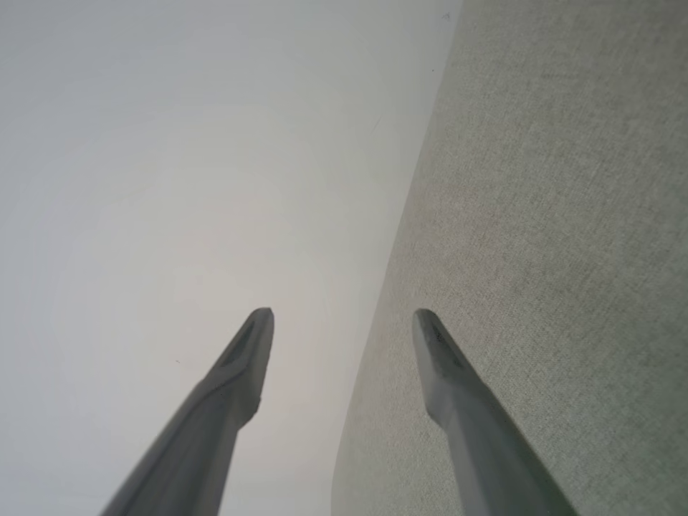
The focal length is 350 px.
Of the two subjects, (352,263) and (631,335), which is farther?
(352,263)

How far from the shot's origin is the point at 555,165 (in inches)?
6.43

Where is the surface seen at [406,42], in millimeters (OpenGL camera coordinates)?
(83, 284, -465)

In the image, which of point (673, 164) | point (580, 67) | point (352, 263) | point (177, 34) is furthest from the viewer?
point (352, 263)

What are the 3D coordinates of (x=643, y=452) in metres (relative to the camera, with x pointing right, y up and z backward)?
(0.100, -0.065, -0.116)

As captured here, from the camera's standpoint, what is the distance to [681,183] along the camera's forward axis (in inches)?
4.38

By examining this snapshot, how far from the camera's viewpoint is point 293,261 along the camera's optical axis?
23.63 inches

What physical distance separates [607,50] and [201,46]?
461 millimetres

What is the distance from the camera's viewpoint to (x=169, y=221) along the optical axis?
54.4 cm

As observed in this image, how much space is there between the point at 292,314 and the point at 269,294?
58 mm

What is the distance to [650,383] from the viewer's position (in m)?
0.116

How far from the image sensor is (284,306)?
636 millimetres

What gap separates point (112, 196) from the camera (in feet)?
1.699

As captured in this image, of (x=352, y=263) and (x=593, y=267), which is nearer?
(x=593, y=267)

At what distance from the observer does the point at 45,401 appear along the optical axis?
672mm

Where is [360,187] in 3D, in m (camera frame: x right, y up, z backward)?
(0.027, 0.109, -0.553)

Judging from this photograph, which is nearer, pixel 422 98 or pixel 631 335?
pixel 631 335

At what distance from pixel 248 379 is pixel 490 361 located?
153mm

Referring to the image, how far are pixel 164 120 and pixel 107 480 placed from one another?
81.6cm

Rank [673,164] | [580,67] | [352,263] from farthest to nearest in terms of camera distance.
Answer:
[352,263] → [580,67] → [673,164]

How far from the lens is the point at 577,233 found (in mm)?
148

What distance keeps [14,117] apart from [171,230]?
0.249m

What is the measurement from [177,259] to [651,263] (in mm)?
590
